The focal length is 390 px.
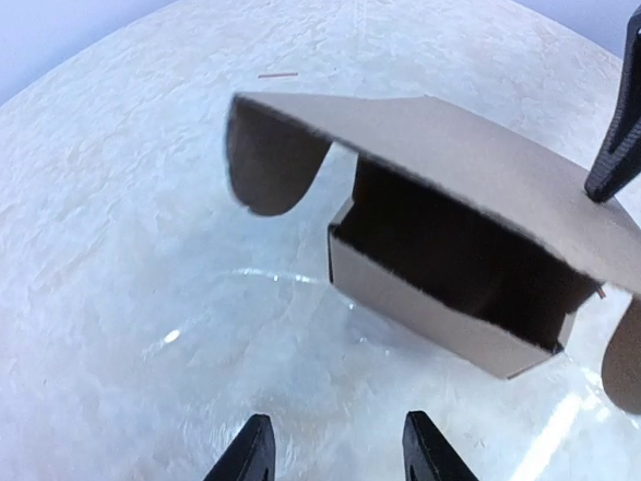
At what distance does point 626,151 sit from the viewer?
0.272ft

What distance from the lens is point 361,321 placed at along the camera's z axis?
0.651 ft

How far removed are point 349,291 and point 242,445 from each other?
12.5cm

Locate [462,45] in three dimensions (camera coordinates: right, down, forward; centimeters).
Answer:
(14.6, -20.3, 34.7)

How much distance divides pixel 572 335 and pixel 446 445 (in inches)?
6.39

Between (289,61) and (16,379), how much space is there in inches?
13.27

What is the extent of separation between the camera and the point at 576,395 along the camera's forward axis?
16.6 centimetres

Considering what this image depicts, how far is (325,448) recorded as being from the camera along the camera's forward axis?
6.47 inches

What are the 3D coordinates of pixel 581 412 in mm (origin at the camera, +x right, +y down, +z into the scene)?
(140, 94, 161)

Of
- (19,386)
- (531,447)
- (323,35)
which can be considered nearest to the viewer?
(531,447)

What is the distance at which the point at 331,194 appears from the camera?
24.4 cm

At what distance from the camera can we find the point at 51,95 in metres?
0.341

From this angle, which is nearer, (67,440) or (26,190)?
(67,440)

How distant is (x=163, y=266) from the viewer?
8.70 inches

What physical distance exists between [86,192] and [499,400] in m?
0.306

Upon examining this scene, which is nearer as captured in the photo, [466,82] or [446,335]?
[446,335]

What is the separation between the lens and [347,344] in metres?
0.192
